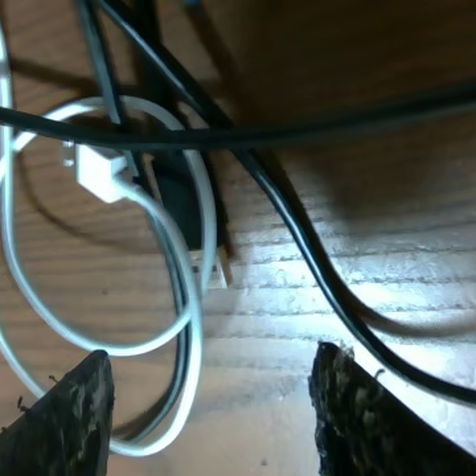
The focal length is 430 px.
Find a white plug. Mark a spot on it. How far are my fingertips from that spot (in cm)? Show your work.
Where the fingertips would meet: pixel (202, 393), depth ≈ 9.5 cm
White plug: pixel (99, 163), depth ≈ 11.4 cm
Forward = object depth - fingertip depth = 11.4 - 9.5 = 1.9 cm
Right of the fingertips ≈ -2.7 cm
Down from the fingertips ≈ -5.4 cm
Distance = sqrt(forward^2 + right^2 + down^2) = sqrt(1.9^2 + (-2.7)^2 + (-5.4)^2) = 6.3 cm
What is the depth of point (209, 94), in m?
0.109
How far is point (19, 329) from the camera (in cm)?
17.1
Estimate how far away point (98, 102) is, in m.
0.119
